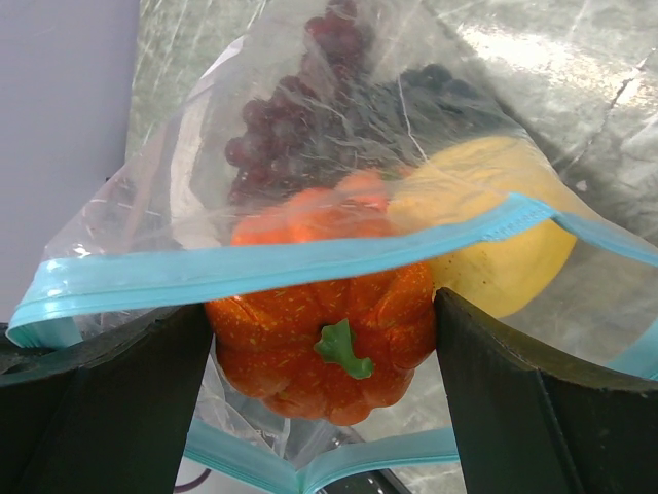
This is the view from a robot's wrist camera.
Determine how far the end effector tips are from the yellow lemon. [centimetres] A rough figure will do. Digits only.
7
